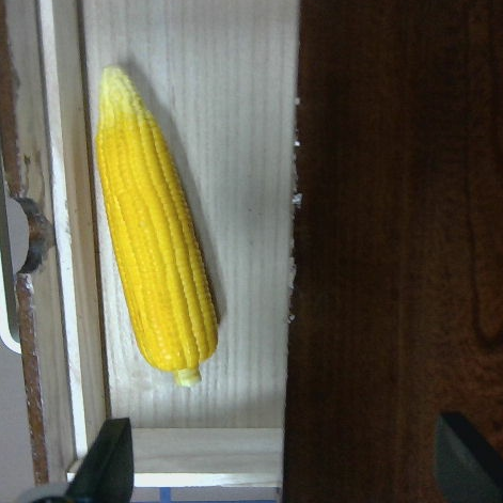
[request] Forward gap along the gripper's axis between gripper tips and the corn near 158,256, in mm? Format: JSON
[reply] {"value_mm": 126}
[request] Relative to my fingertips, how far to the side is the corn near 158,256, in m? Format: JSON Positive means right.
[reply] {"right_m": -0.060}
